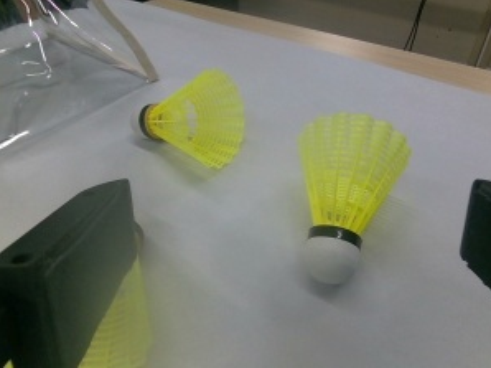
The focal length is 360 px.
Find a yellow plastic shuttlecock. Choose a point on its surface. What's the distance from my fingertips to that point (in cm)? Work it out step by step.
Where the fingertips would meet: at (294, 196), depth ~ 11.2 cm
Yellow plastic shuttlecock: at (355, 150), depth ~ 18.5 cm
Forward = object depth - fingertip depth = 18.5 - 11.2 = 7.3 cm
Right of the fingertips ~ 3.7 cm
Down from the fingertips ~ -1.8 cm
Total distance = sqrt(forward**2 + right**2 + down**2) = sqrt(7.3**2 + 3.7**2 + (-1.8)**2) = 8.4 cm
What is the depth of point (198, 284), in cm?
18.1
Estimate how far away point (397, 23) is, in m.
1.437
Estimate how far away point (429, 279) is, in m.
0.179
